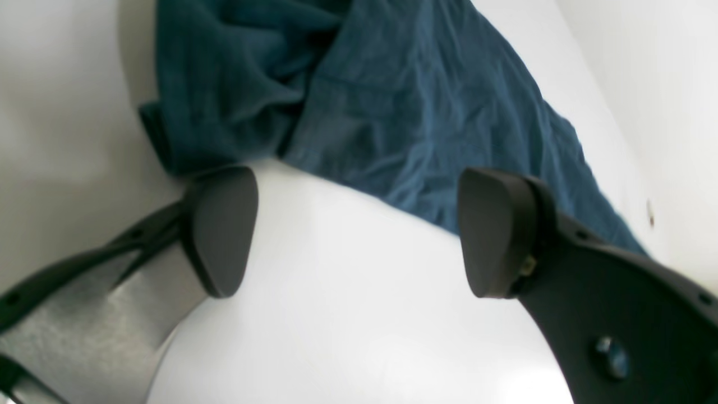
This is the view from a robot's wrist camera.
> whether the spot at pixel (x=203, y=189) is farther from the viewer than the spot at pixel (x=419, y=131)
True or false?
False.
> Say how far the spot at pixel (x=24, y=218) is from the spot at pixel (x=230, y=369). [cm] No need to be exact. Number only.
7
> For this photo, is the spot at pixel (x=24, y=218) or the spot at pixel (x=262, y=296) closer to the camera?
spot at pixel (x=24, y=218)
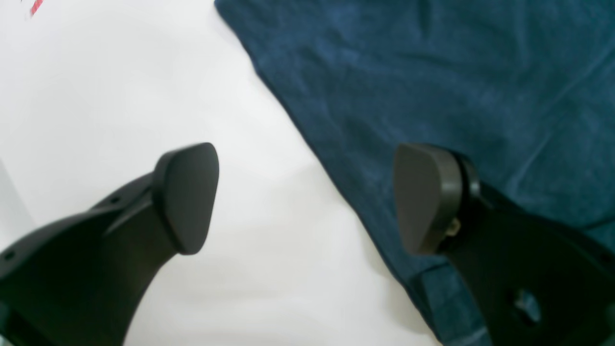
> whether the spot at pixel (x=233, y=235) is farther from the viewer than the spot at pixel (x=344, y=120)
True or false?
True.
> Say how far the spot at pixel (x=53, y=61) is from the spot at pixel (x=344, y=120). [cm] No need to be exact. Number only.
24
> For this photo, is the spot at pixel (x=53, y=61) or the spot at pixel (x=357, y=127) closer to the camera?
spot at pixel (x=357, y=127)
